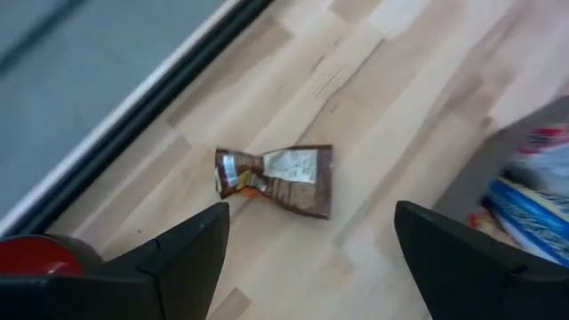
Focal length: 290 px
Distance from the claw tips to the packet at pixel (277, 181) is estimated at 0.175 metres.
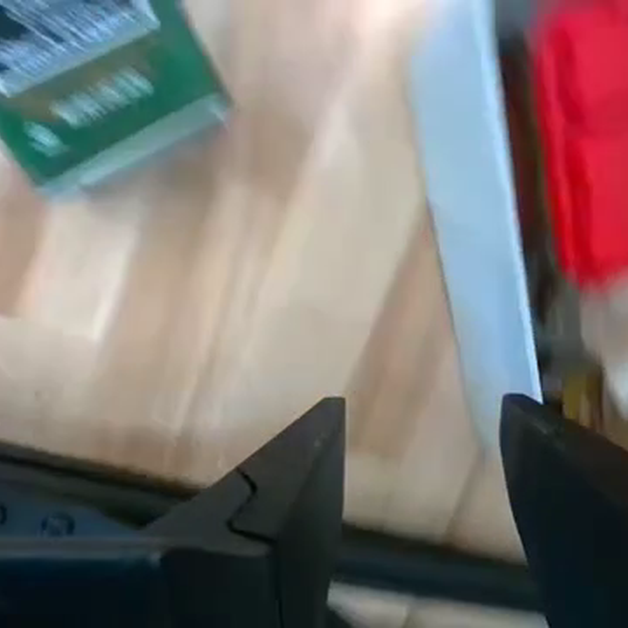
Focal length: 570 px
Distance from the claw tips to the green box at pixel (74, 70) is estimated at 0.122 metres.
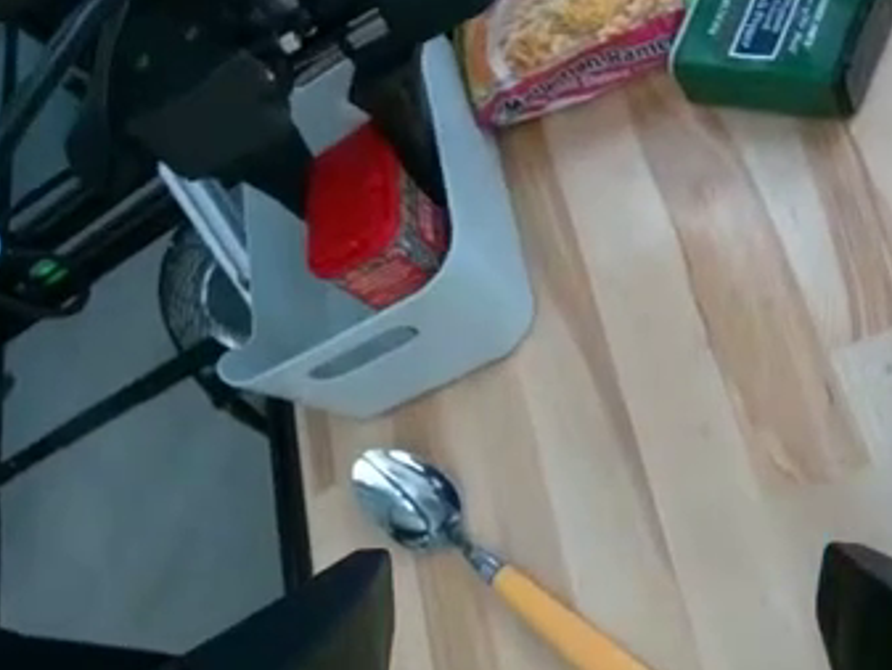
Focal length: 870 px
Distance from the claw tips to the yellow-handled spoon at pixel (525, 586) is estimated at 0.270 metres.
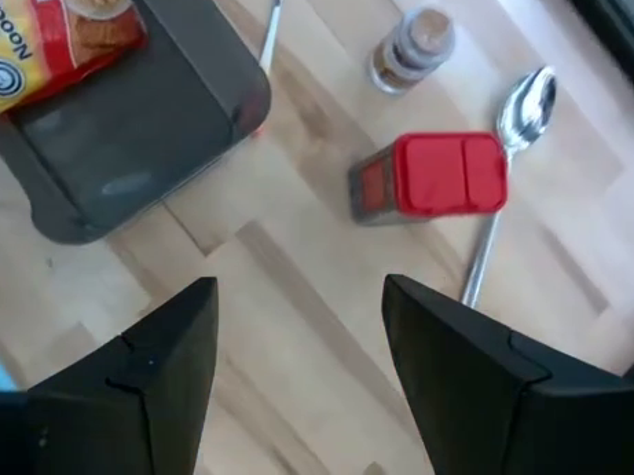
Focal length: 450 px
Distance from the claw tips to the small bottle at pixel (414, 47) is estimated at 0.234 metres.
